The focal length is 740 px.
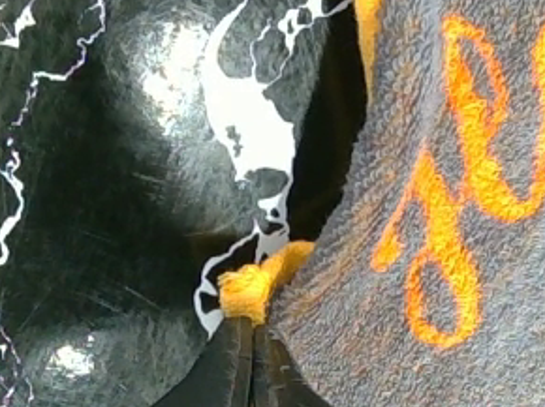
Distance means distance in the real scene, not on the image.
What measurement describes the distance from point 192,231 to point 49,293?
0.031m

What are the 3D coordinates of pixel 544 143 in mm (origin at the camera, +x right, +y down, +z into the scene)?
(61, -13, 165)

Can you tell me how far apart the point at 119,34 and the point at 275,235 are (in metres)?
0.053

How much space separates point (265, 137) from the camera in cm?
15.0

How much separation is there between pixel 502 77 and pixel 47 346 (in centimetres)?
11.0

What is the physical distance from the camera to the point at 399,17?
14.3cm

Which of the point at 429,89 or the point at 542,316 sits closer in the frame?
the point at 429,89

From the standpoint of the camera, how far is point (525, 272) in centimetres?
17.6

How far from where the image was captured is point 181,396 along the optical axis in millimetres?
100

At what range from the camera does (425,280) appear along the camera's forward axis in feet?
0.546

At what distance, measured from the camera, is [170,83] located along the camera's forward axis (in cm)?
14.1

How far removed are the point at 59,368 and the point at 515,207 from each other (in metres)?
0.107

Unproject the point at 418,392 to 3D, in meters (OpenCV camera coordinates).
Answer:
(0.036, 0.046, 0.177)

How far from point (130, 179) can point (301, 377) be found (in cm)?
5.4

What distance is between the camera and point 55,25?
0.131 meters

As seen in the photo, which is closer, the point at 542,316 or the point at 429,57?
the point at 429,57

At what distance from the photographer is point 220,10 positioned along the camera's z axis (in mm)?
139

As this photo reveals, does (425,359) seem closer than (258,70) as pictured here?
No

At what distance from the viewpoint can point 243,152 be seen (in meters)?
0.150

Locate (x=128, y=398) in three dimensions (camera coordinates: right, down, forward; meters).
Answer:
(-0.032, 0.043, 0.160)
